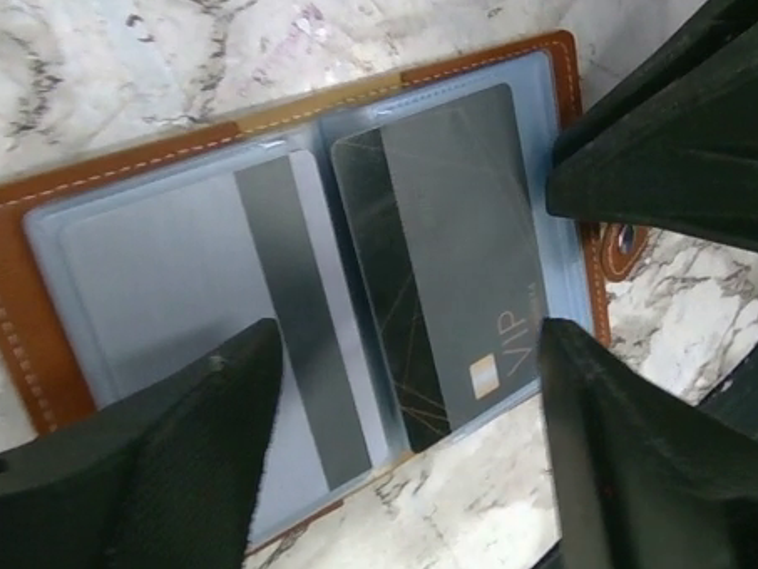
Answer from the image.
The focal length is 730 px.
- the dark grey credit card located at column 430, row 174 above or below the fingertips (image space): above
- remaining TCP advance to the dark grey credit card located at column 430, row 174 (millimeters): 45
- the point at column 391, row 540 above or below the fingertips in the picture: below
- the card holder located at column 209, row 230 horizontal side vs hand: left
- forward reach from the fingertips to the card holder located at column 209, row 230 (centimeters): 1.8
